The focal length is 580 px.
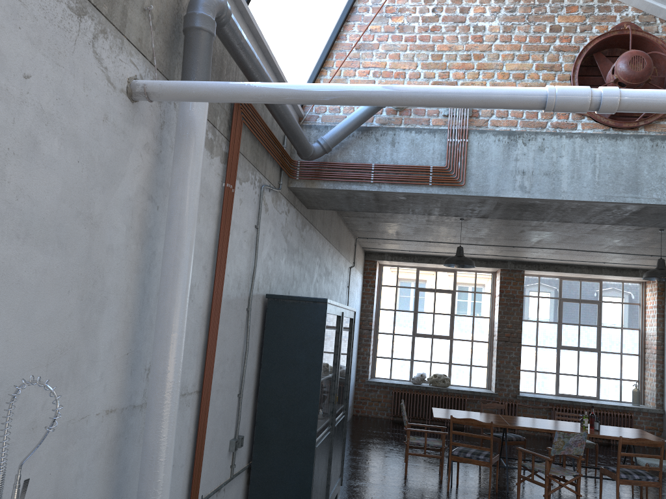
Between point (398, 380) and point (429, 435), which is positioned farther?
point (398, 380)

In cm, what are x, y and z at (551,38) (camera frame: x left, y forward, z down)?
(-220, 581, -213)

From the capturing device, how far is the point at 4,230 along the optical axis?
197 centimetres

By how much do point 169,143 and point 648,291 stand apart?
1335cm

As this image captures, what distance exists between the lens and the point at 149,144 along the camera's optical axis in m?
2.96

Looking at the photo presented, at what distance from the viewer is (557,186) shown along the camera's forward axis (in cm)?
550

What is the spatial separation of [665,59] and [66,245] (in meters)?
5.76

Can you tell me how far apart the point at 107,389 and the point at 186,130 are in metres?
1.31

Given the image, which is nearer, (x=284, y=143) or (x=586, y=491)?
(x=284, y=143)

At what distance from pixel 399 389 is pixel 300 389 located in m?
8.94

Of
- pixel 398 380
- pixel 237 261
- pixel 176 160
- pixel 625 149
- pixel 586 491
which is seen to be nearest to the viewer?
pixel 176 160

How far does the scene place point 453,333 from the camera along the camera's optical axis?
14292 millimetres

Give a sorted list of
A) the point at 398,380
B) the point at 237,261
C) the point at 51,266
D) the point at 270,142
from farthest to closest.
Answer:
the point at 398,380 > the point at 270,142 > the point at 237,261 > the point at 51,266

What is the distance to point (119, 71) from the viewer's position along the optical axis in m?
2.63

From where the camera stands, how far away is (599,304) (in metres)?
13.9

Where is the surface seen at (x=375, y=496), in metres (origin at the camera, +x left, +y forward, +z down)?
(-0.53, 7.16, 3.07)

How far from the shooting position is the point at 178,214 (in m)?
2.85

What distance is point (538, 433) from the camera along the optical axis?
12971 mm

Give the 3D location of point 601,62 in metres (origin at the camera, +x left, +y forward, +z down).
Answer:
(-2.70, 5.81, -1.89)

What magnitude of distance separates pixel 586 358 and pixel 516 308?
7.22 feet

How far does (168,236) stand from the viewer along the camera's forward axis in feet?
9.33

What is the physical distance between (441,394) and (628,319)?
191 inches
